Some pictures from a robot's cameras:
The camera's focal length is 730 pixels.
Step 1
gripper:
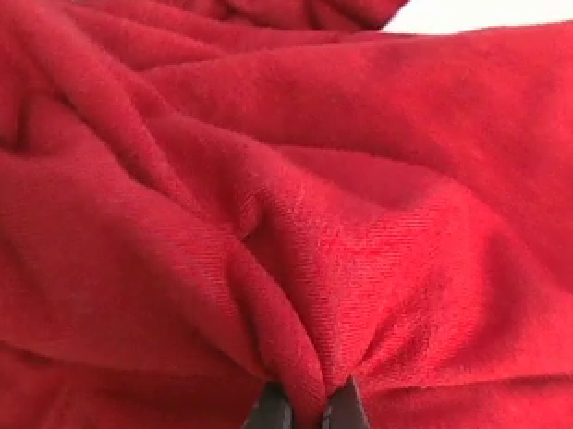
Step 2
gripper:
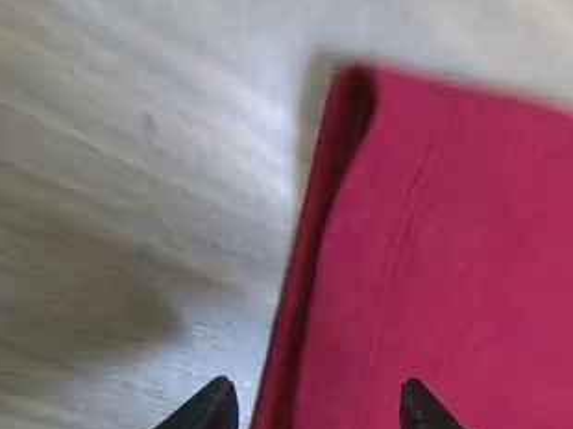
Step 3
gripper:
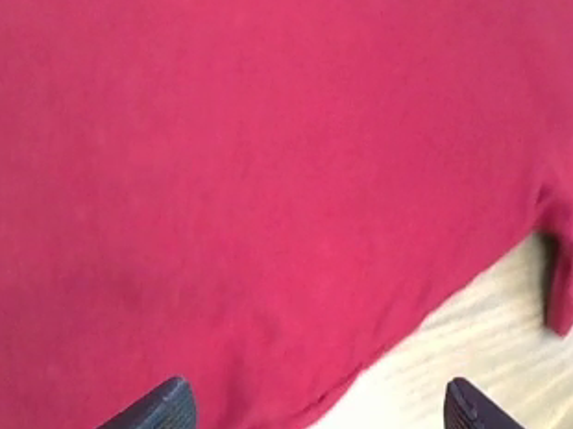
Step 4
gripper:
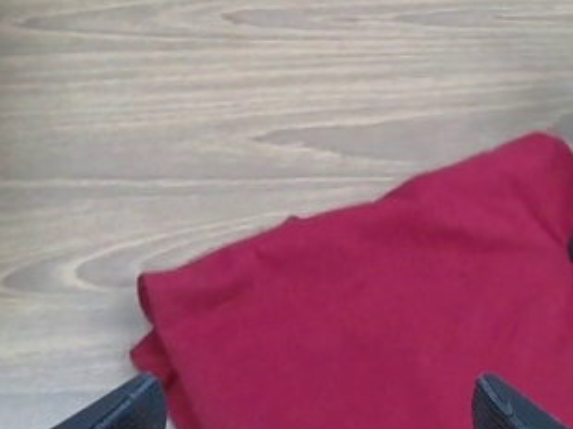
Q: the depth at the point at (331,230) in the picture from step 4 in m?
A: 0.396
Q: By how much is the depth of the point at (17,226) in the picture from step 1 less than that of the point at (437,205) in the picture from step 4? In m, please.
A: 0.256
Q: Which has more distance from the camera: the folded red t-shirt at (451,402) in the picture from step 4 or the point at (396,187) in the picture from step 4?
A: point at (396,187) in the picture from step 4
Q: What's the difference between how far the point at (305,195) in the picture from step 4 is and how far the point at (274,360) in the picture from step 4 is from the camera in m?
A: 0.058
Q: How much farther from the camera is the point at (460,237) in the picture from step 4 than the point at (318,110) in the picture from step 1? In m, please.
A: 0.231
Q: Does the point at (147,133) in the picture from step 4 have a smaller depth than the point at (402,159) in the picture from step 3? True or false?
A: False
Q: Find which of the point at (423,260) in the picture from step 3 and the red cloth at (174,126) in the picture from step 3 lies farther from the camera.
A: point at (423,260) in the picture from step 3
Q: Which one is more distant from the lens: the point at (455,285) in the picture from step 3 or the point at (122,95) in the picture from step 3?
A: point at (455,285) in the picture from step 3
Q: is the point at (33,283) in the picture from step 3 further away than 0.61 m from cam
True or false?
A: False
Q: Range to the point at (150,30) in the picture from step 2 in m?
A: 0.143
